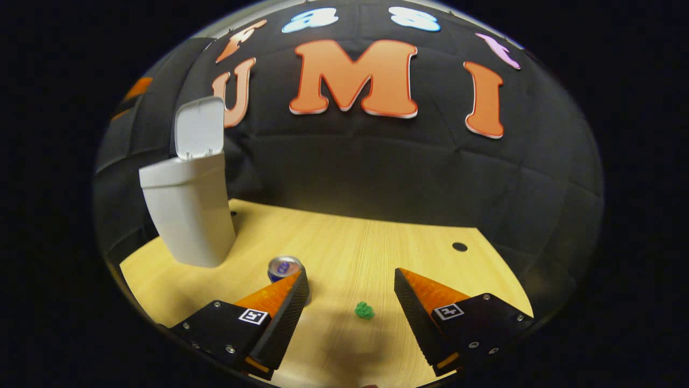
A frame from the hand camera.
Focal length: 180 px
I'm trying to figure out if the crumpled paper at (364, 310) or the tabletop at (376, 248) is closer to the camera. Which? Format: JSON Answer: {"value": "crumpled paper"}
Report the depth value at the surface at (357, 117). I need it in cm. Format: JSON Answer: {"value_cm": 44.1}
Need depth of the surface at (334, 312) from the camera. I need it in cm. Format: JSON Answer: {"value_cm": 25.5}
